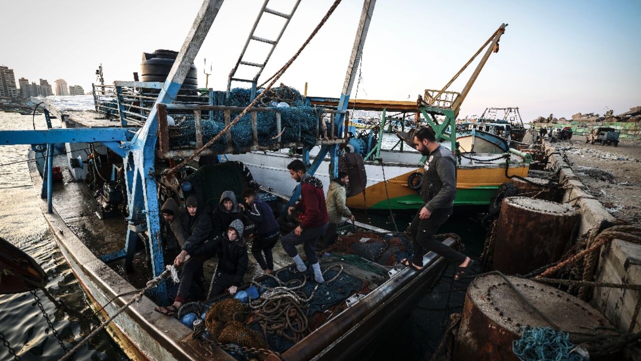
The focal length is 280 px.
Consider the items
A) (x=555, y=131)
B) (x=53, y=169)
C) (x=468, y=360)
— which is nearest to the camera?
(x=468, y=360)

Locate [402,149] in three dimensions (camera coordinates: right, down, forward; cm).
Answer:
(444, -170, 1502)

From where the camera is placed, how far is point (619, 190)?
8180 millimetres

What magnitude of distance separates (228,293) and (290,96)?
509 cm

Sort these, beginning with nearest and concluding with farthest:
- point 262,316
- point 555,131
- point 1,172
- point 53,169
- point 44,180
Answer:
point 262,316 < point 44,180 < point 53,169 < point 1,172 < point 555,131

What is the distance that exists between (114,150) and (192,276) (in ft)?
8.17

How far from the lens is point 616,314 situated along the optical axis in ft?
10.5

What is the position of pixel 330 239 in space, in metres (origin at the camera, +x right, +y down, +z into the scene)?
(0.24, 1.38, 6.46)

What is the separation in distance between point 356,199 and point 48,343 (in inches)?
386

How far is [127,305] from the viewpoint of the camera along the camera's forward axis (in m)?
3.45

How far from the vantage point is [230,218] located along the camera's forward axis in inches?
191

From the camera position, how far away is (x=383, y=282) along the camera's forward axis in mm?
4594

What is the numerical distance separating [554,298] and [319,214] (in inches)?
121

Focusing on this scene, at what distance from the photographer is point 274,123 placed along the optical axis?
577 centimetres

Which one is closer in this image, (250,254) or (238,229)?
(238,229)

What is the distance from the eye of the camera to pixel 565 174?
9430 millimetres

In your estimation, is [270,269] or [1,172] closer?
[270,269]

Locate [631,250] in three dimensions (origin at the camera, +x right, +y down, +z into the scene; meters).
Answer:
(3.70, 0.84, 3.30)

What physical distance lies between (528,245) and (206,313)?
546cm

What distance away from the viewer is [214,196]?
6.89 metres

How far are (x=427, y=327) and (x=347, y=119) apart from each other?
5.22 metres

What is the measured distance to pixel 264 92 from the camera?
4.39 m
